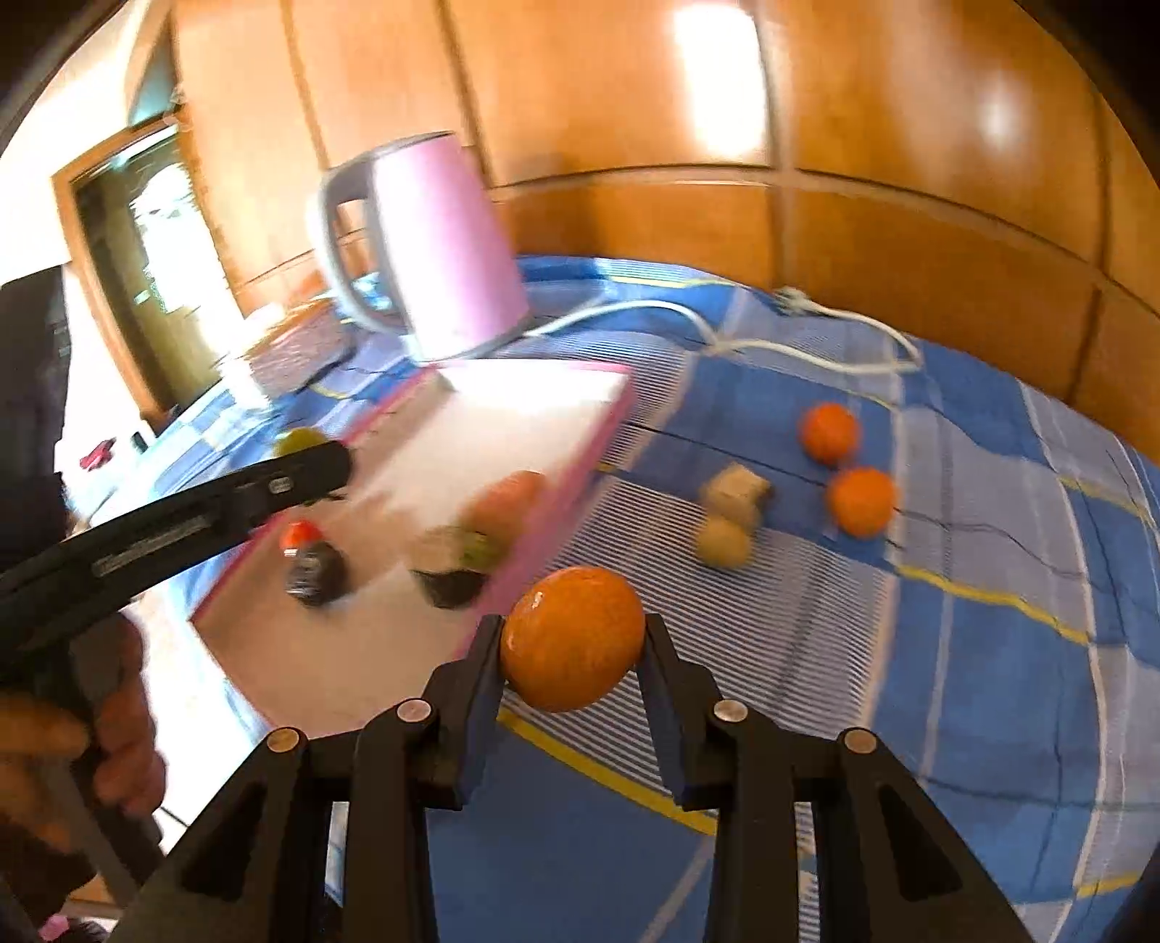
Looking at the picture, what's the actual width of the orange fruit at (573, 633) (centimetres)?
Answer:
Around 3.8 centimetres.
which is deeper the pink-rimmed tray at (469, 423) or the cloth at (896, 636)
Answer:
The pink-rimmed tray.
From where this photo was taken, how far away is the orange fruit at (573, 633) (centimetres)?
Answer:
Around 9.7 centimetres.
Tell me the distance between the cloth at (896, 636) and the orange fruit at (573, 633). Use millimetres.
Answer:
Around 172 millimetres.
